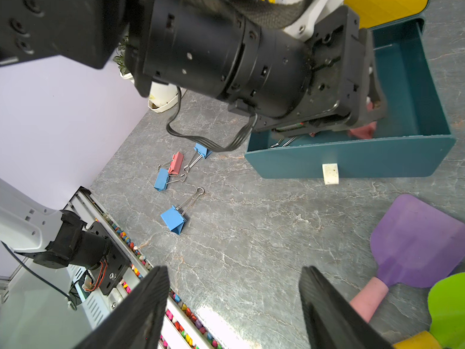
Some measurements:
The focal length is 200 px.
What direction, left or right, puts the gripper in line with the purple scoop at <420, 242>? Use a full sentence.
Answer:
To reach the purple scoop at <420, 242>, the hand has to go right.
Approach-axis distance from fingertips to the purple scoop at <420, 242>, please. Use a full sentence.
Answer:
Looking down the gripper's axis, the fingertips are behind the purple scoop at <420, 242> by 0.10 metres.
